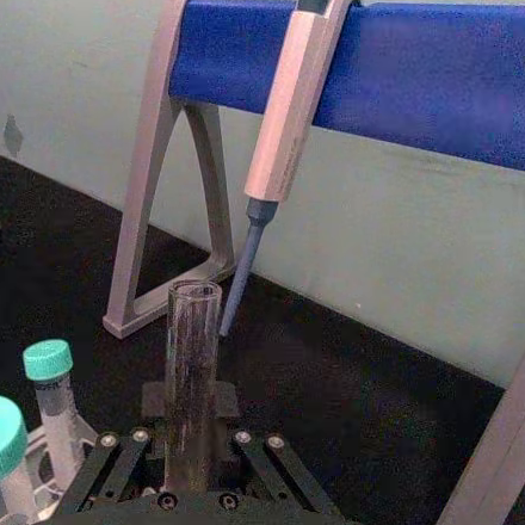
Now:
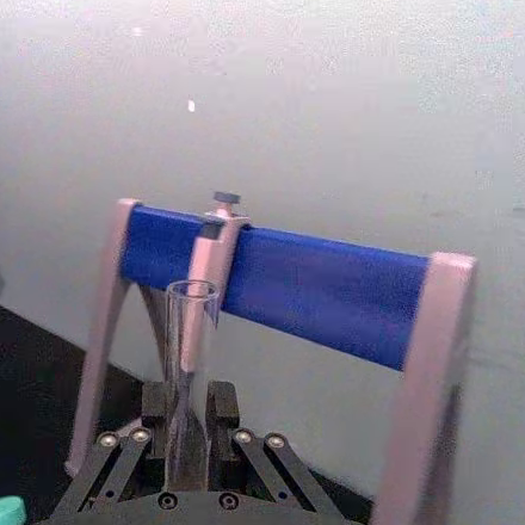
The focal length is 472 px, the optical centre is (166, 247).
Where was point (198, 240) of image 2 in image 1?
[294, 15]
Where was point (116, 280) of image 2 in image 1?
[164, 100]
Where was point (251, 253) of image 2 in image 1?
[359, 40]
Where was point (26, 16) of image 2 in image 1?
out of view
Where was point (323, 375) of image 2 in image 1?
[408, 223]
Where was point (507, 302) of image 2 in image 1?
out of view
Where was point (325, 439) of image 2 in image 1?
[397, 297]
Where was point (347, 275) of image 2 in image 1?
[519, 52]
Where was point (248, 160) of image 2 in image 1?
out of view
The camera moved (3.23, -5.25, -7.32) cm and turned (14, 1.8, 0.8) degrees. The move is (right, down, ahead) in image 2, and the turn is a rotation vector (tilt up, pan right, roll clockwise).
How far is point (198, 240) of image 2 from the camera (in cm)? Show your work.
In image 1: (294, 15)
Lens distortion: small
Without the rotation = (294, 15) rotated by (-14, -1.8, -0.8) degrees = (266, 145)
Parallax in y = 145 - 240 = -95 px
Pixels from centre = 145 - 247 = -102 px
Depth = (focal length * move down - pixels from centre * move ahead) / parallax = (472 * (-5.25) - (-102) * (-7.32)) / (-95) = (-2478 - 746.64) / (-95) = -3224.64 / (-95) = 33.9 cm
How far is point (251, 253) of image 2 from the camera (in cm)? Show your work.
In image 1: (359, 40)
Lens distortion: small
Without the rotation = (359, 40) rotated by (-14, -1.8, -0.8) degrees = (327, 166)
Parallax in y = 166 - 253 = -87 px
Pixels from centre = 166 - 247 = -81 px
Depth = (focal length * move down - pixels from centre * move ahead) / parallax = (472 * (-5.25) - (-81) * (-7.32)) / (-87) = (-2478 - 592.92) / (-87) = -3070.92 / (-87) = 35.3 cm
